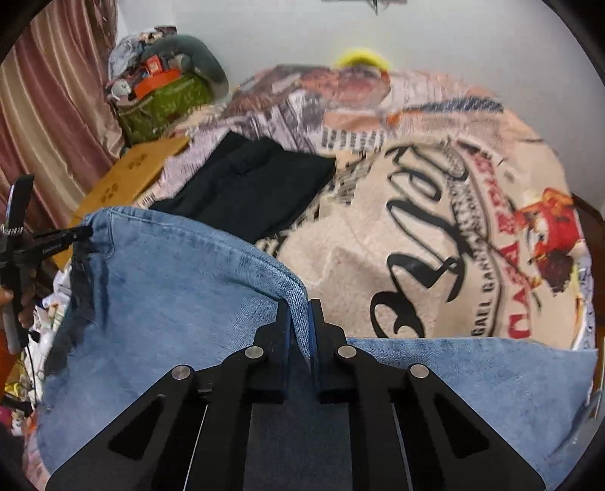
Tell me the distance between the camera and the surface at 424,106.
around 31.8 centimeters
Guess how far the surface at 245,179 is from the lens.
around 36.8 centimeters
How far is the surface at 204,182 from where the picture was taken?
around 35.5 centimeters
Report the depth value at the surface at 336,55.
around 88.0 centimeters
